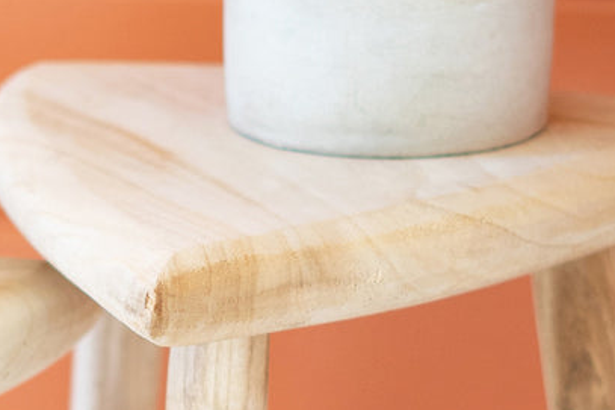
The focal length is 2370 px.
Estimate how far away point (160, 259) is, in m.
1.077
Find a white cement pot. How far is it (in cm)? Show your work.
Position in the image: (387, 59)
Opposite edges: (224, 59), (550, 56)
Size in pixels = sqrt((550 - 224)^2 + (59 - 56)^2) = 326 px
Actual size ≈ 16.7 cm
Depth = focal length * actual size / size in pixels = 2370 * 16.7 / 326 = 121.4 cm
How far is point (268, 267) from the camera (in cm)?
108.7
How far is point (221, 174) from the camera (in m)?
1.202
